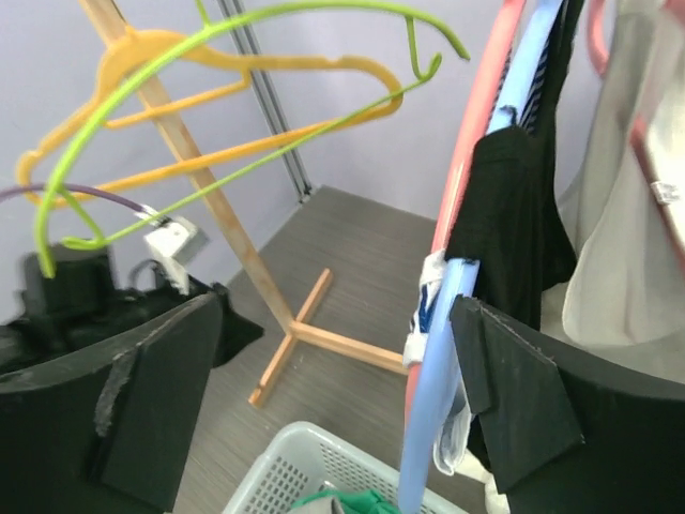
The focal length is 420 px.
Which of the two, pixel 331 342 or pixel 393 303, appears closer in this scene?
pixel 331 342

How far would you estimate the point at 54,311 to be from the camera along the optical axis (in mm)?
362

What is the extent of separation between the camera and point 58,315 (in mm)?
364

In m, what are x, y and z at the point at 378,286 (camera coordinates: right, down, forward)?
(0.062, 0.054, 0.759)

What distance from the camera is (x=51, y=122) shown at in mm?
575

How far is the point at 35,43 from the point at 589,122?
0.709 metres

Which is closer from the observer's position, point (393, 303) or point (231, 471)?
point (231, 471)

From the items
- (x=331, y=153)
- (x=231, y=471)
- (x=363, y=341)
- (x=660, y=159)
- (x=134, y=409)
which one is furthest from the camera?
(x=331, y=153)

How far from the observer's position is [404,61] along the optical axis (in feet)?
2.015

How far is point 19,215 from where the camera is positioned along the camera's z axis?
583mm

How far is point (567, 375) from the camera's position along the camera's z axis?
7.7 cm

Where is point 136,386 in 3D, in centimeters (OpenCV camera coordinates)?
(-4.4, 2.8, 8.9)

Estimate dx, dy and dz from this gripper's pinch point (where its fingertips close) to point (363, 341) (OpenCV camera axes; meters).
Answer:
(0.035, 0.122, 0.545)

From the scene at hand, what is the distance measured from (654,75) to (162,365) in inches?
12.37

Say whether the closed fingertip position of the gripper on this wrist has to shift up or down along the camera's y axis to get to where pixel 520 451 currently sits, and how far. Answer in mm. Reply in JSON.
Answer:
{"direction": "down", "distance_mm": 26}

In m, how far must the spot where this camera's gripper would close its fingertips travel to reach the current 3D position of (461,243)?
0.060

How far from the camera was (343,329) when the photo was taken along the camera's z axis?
71.7 cm

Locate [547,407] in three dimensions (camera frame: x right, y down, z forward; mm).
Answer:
(40, 30, 82)

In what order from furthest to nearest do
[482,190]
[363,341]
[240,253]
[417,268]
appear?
1. [417,268]
2. [363,341]
3. [240,253]
4. [482,190]

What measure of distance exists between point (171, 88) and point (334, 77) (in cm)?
27.3

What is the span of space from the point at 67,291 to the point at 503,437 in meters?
0.386

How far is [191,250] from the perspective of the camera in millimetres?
433

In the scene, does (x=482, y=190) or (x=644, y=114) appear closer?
(x=482, y=190)

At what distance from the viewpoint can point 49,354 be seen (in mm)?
359

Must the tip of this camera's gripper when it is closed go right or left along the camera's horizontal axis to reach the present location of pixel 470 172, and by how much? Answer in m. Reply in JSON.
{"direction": "right", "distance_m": 0.058}

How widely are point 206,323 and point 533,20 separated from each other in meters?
0.204

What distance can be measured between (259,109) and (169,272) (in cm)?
51.9
